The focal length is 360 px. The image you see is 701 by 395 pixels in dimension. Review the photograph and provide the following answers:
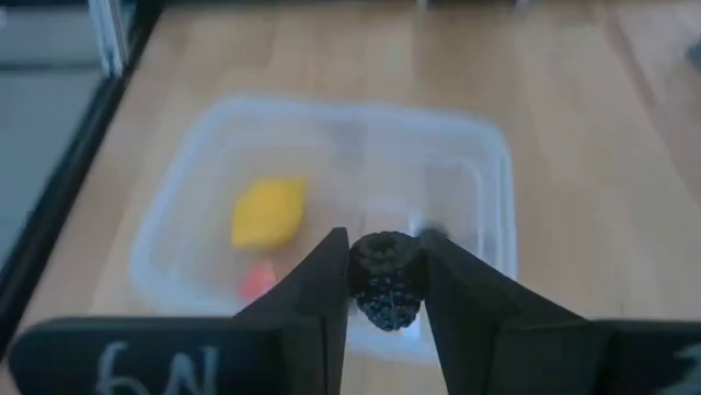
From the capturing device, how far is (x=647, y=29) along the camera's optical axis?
1.158 ft

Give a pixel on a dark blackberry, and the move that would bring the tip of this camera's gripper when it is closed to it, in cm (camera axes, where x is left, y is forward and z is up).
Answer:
(386,279), offset (0.2, -1.8, -0.2)

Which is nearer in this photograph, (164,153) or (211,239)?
(211,239)

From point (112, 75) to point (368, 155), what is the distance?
0.907 feet

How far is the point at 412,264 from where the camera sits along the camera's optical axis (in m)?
0.093

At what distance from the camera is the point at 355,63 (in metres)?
0.351

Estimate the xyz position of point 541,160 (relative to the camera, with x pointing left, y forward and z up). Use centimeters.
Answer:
(-15.4, 28.4, 3.1)

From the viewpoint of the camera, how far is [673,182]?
268mm

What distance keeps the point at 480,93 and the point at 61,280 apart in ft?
1.214

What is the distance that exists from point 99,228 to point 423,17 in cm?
36.8

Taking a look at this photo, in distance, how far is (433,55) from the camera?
0.352m

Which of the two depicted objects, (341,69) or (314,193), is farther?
(341,69)

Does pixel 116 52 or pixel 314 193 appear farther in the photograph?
pixel 116 52

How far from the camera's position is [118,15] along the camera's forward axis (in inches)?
13.93

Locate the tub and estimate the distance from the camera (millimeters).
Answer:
(328, 154), 298 millimeters

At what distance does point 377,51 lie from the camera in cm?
35.9

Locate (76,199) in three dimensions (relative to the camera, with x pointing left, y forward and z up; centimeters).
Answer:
(22.8, 29.0, 0.0)

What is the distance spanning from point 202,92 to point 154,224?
0.141m

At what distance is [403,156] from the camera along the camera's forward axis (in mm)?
293
